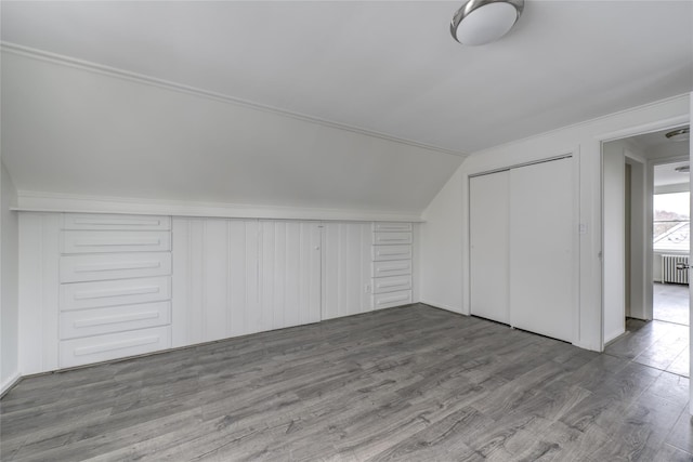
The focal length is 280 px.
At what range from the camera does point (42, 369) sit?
2393 millimetres

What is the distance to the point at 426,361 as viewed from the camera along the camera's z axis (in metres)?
2.59

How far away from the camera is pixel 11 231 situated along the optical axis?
2252 mm

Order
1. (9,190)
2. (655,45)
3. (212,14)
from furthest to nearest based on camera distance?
(9,190), (655,45), (212,14)

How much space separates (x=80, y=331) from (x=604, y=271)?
5261mm

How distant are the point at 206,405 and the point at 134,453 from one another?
47 cm

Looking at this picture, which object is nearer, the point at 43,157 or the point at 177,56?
the point at 177,56

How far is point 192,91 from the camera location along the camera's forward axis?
2186 mm

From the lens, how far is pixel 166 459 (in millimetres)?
1486

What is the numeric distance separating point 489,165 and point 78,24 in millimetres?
4116

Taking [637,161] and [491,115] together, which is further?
[637,161]

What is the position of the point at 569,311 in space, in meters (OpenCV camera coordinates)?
(2.44, 0.88, 3.03)

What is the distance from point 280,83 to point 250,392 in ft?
7.81

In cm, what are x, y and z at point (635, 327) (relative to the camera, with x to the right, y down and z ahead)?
(369, 123, 353)

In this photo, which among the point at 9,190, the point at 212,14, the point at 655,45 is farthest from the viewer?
the point at 9,190

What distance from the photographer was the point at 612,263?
3.18 metres

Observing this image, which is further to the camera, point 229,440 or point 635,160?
point 635,160

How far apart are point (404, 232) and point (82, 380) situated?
4099 mm

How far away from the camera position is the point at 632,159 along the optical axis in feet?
11.8

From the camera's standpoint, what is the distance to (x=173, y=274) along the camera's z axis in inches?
116

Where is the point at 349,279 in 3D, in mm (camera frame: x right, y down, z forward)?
(40, 725, 4113)

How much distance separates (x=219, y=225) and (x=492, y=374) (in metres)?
3.11

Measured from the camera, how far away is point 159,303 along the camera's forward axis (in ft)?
9.39
